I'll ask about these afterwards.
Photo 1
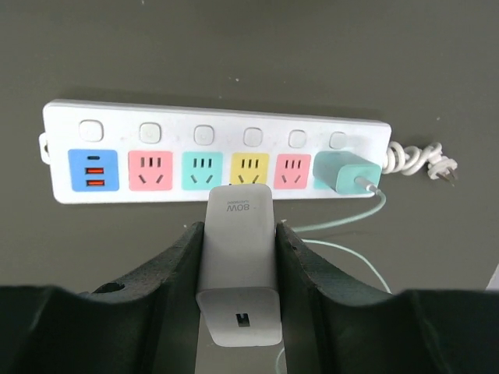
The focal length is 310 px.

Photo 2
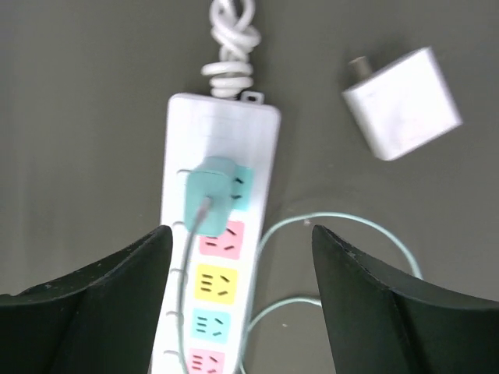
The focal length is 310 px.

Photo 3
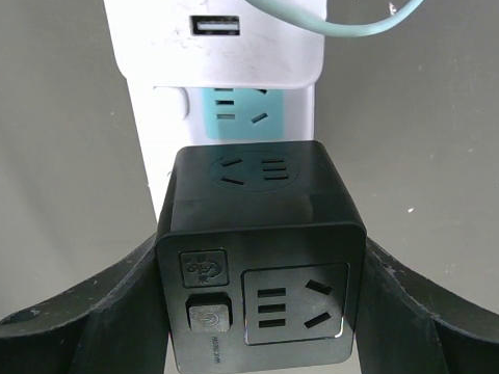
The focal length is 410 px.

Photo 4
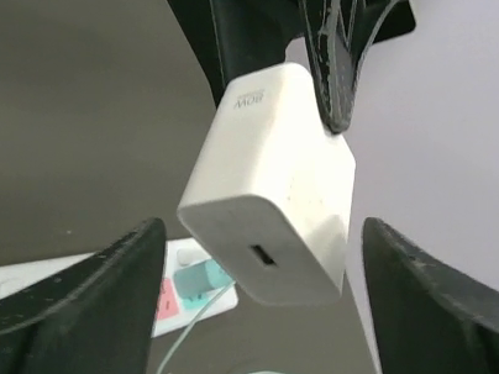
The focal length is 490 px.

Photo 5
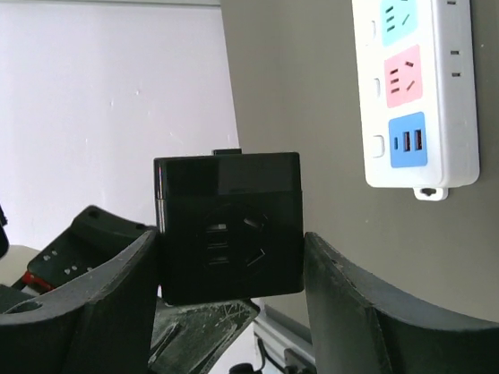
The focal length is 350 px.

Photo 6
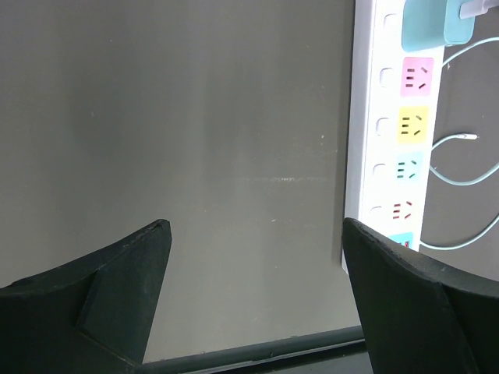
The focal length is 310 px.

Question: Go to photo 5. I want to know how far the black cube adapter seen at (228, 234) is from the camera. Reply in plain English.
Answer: Seen from the camera, the black cube adapter seen at (228, 234) lies at a depth of 134 mm.

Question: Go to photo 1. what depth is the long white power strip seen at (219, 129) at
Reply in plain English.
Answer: By my estimate, the long white power strip seen at (219, 129) is 250 mm from the camera.

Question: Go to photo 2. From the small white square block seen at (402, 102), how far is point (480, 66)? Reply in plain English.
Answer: The distance of the small white square block seen at (402, 102) from point (480, 66) is about 76 mm.

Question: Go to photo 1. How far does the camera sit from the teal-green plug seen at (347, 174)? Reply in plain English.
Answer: The depth of the teal-green plug seen at (347, 174) is 251 mm.

